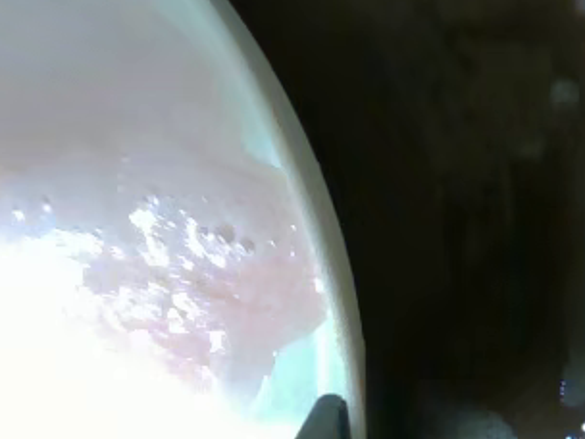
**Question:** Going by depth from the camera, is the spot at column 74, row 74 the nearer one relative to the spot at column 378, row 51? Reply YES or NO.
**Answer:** NO.

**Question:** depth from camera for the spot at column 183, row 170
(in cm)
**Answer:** The camera sees the spot at column 183, row 170 at a depth of 10.9 cm.

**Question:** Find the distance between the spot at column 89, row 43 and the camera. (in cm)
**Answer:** From where the picture was taken, the spot at column 89, row 43 is about 11.0 cm away.

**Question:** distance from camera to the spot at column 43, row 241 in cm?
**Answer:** The spot at column 43, row 241 has a depth from the camera of 12.5 cm.

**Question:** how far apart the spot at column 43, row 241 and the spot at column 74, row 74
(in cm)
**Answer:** distance from the spot at column 43, row 241 to the spot at column 74, row 74 is roughly 3.4 cm

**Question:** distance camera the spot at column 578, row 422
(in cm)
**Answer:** The range from the camera to the spot at column 578, row 422 is 8.8 cm.

